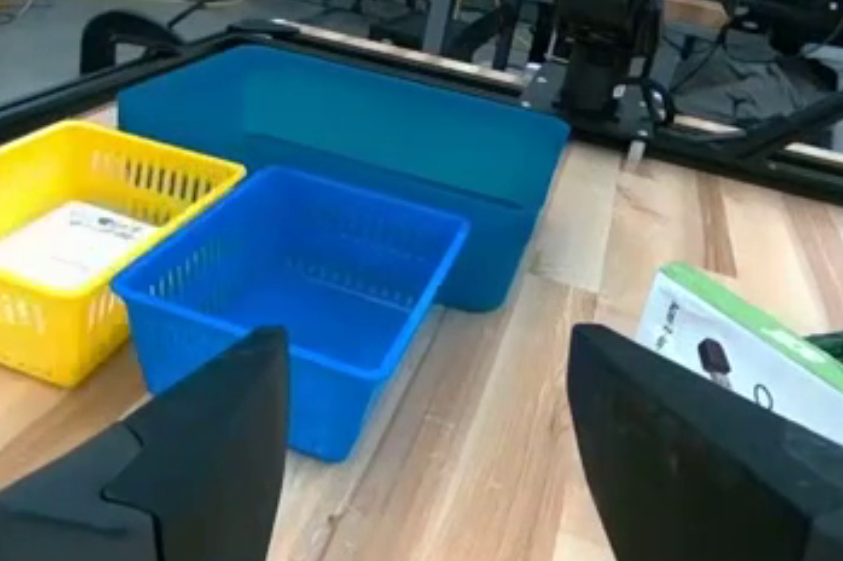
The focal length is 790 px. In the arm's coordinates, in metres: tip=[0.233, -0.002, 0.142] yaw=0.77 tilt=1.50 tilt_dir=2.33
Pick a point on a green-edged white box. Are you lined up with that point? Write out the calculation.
Green-edged white box: at (706, 330)
Going straight down, the gripper lands: below the image
Gap right in the image ≈ 0.136 m
Gap up in the image ≈ 0.166 m
Image right, in the arm's axes = (cos(yaw), sin(yaw)) = (cos(0.77), sin(0.77)) = (0.718, 0.696)
Image up, in the arm's axes = (-sin(yaw), cos(yaw)) = (-0.696, 0.718)
Move = gap right × image right + gap up × image up = 0.136 × (0.718, 0.696) + 0.166 × (-0.696, 0.718) = (-0.018, 0.214) m
Goal = tip + move = (0.233, -0.002) + (-0.018, 0.214) = (0.215, 0.212) m
Distance to move = √((-0.018)² + 0.214²) = 0.215 m
Lined up (within 0.02 m)? 0.215 ≥ 0.02, so no
